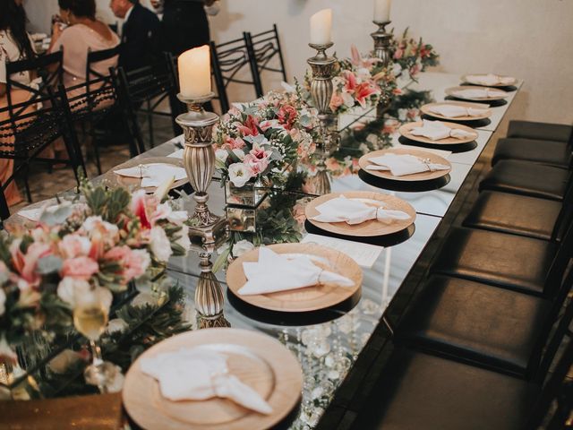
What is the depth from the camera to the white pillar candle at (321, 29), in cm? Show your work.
Edges: (321, 10), (321, 45)
Real size across the view ≈ 12.4 cm
Size in pixels = 45 - 10 = 35 px
Focal length ≈ 580 px
Distance from the camera = focal length × real size / size in pixels = 580 × 12.4 / 35 = 205.5 cm
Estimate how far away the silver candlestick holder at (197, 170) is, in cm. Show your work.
Edges: (197, 99), (204, 245)
Real size across the view ≈ 35.7 cm
Size in pixels = √((204 - 197)² + (245 - 99)²) = 146 px
Distance from the camera = focal length × real size / size in pixels = 580 × 35.7 / 146 = 141.8 cm
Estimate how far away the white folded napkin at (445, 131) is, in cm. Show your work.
Edges: (412, 129), (475, 134)
Real size across the view ≈ 24.6 cm
Size in pixels = √((475 - 412)² + (134 - 129)²) = 63 px
Distance from the camera = focal length × real size / size in pixels = 580 × 24.6 / 63 = 226.5 cm
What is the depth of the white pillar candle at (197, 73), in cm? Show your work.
Edges: (194, 47), (196, 101)
Real size across the view ≈ 12.4 cm
Size in pixels = √((196 - 194)² + (101 - 47)²) = 54 px
Distance from the camera = focal length × real size / size in pixels = 580 × 12.4 / 54 = 133.2 cm
